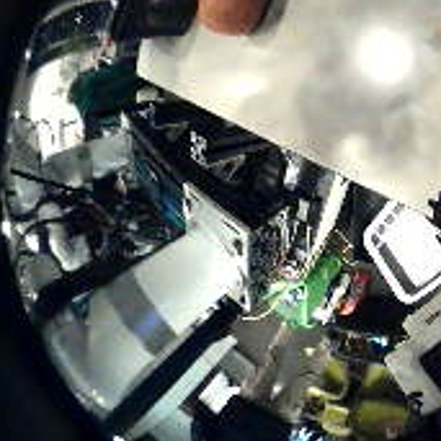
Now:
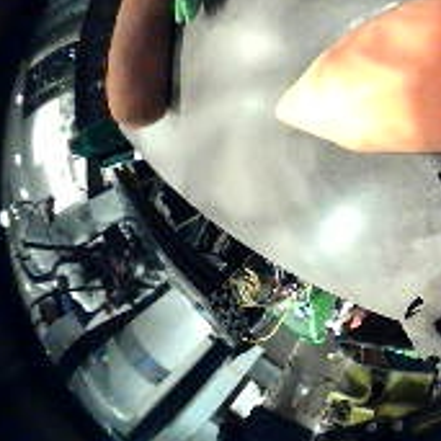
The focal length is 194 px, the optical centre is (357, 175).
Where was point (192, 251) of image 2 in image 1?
[227, 188]
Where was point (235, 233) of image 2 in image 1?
[316, 153]
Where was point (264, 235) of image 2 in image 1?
[359, 149]
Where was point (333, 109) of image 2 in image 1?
out of view
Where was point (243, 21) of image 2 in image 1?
out of view
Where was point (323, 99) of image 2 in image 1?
out of view
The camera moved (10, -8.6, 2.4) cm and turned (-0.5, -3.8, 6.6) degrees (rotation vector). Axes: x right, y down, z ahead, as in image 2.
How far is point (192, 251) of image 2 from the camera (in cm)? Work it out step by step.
Match in image 1: (227, 188)
Lens distortion: too large to triangulate
Estimated depth ≈ 24.3 cm
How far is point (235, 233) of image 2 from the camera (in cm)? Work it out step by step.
Match in image 1: (316, 153)
Lens distortion: too large to triangulate
Estimated depth ≈ 18.9 cm
